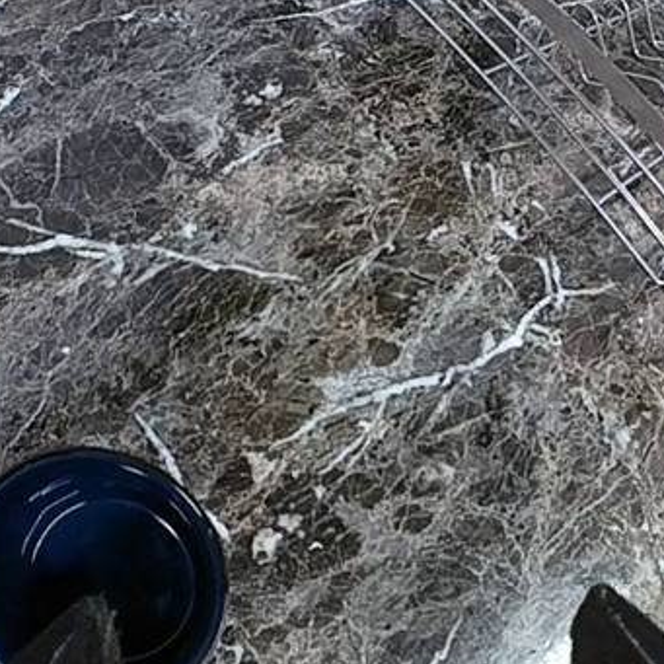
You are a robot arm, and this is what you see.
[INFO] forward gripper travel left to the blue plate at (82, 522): 125 millimeters
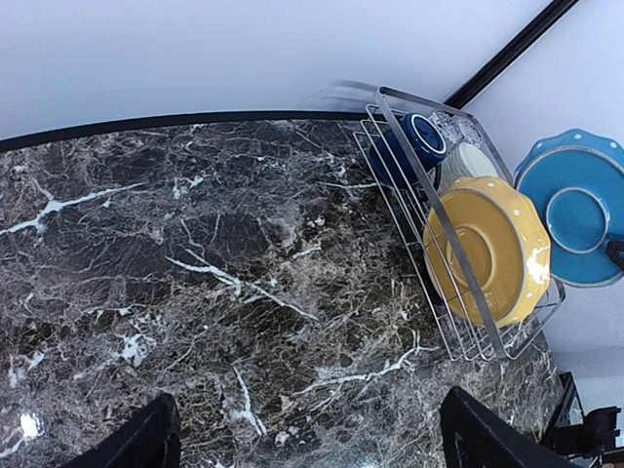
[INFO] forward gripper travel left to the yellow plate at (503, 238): 224 millimeters
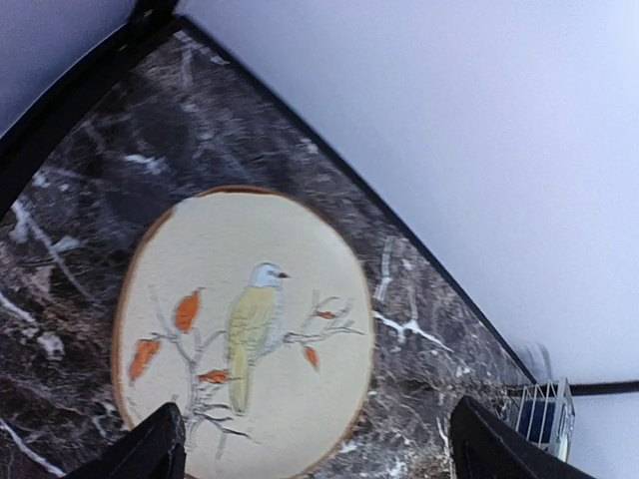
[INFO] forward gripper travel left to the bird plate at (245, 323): 111 millimeters
